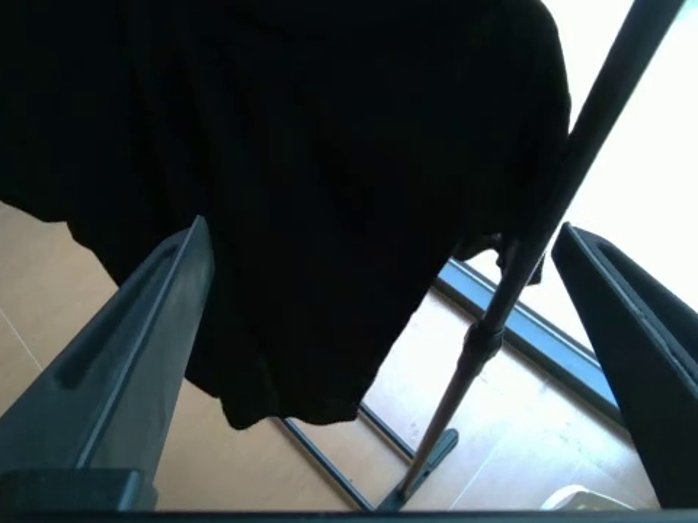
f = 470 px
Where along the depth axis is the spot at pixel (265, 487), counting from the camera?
About 105.8cm.
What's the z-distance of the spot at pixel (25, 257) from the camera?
About 136.2cm.
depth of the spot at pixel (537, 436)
About 115.2cm.
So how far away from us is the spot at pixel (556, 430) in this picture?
About 116.2cm.
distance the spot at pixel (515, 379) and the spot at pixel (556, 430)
About 15.2cm.
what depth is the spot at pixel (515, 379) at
About 122.7cm.
